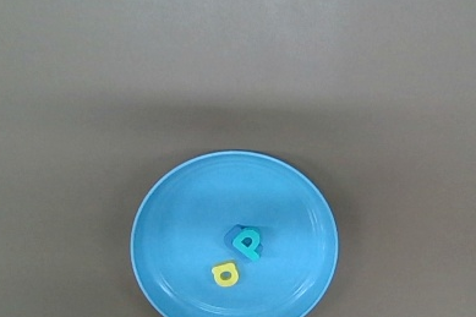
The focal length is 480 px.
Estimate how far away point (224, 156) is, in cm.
43.6
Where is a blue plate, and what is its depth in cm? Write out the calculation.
Position in the image: (219, 195)
Edge pixels: (131, 246), (337, 246)
Span in pixels = 337 − 131 = 206 px
True span ≈ 19.6 cm
Distance = focal length × true span ÷ span in pixels = 480 × 19.6 ÷ 206 = 45.7 cm
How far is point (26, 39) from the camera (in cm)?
41.8
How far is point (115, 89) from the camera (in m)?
0.434
